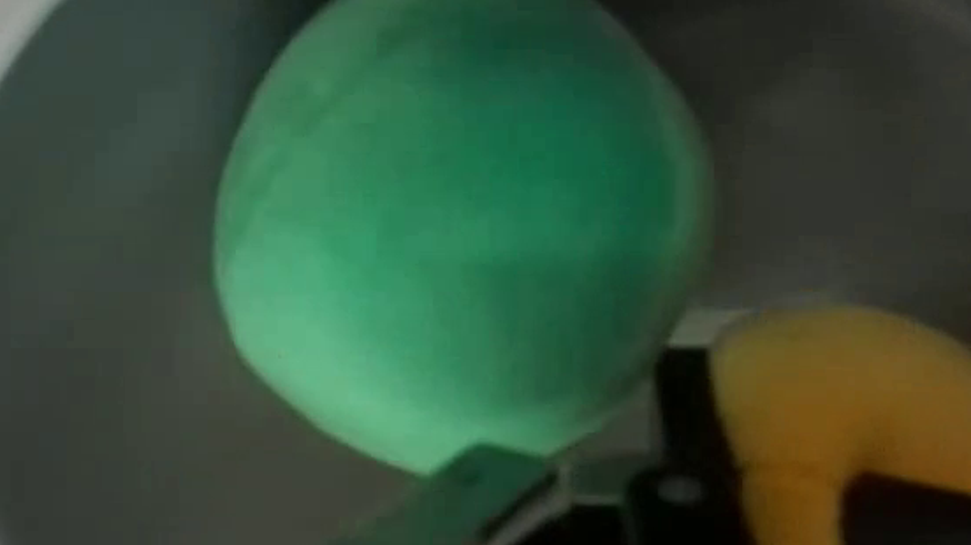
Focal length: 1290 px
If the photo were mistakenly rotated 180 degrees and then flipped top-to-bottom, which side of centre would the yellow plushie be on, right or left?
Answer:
Left
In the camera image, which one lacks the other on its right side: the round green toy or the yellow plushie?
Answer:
The yellow plushie
